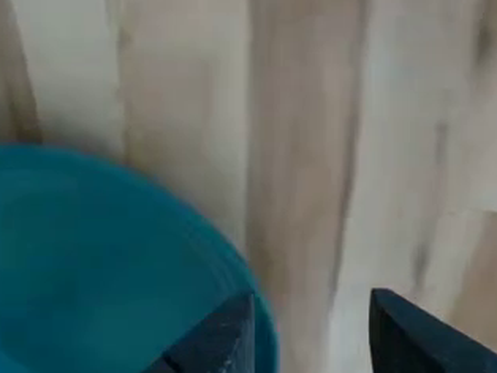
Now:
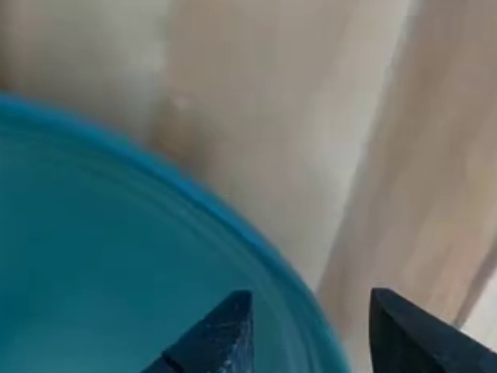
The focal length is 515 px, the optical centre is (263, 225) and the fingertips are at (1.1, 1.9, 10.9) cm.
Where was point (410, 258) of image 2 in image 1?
[294, 212]
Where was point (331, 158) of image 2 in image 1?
[228, 159]
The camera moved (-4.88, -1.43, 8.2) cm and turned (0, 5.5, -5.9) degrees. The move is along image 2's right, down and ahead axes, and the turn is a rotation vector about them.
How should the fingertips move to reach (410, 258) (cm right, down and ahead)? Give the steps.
Same point in image 1: (294, 212)
Lens distortion: small
Without the rotation = (294, 212) rotated by (0, -5.5, 5.9) degrees = (246, 213)
Parallax in x = 246 - 410 = -164 px
Pixels from centre = 246 - 263 = -17 px
Depth = (focal length * move right - pixels from centre * move ahead) / parallax = (515 * (-4.88) - (-17) * 8.2) / (-164) = (-2513.2 - (-139.4)) / (-164) = -2373.8 / (-164) = 14.5 cm
Right of the camera = (x - centre x) * depth / focal length = (410 - 263) * 14.5 / 515 = 4.1 cm
Down from the camera = (y - centre y) * depth / focal length = (258 - 225) * 14.5 / 515 = 0.9 cm
Offset = (right, down, depth) - fingertips = (4.1, 0.9, 14.5) - (1.1, 1.9, 10.9) = (3.0, -1.0, 3.6) cm
Between the fingers? no
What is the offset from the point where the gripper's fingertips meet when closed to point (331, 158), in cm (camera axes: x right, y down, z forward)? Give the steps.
Same point in image 1: (228, 159)
Lens distortion: small
Without the rotation = (228, 159) rotated by (0, -5.5, 5.9) degrees = (185, 152)
Parallax in x = 185 - 331 = -146 px
Pixels from centre = 185 - 263 = -78 px
Depth = (focal length * move right - pixels from centre * move ahead) / parallax = (515 * (-4.88) - (-78) * 8.2) / (-146) = (-2513.2 - (-639.6)) / (-146) = -1873.6 / (-146) = 12.8 cm
Right of the camera = (x - centre x) * depth / focal length = (331 - 263) * 12.8 / 515 = 1.7 cm
Down from the camera = (y - centre y) * depth / focal length = (158 - 225) * 12.8 / 515 = -1.7 cm
Offset = (right, down, depth) - fingertips = (1.7, -1.7, 12.8) - (1.1, 1.9, 10.9) = (0.6, -3.6, 1.9) cm
Between the fingers? no
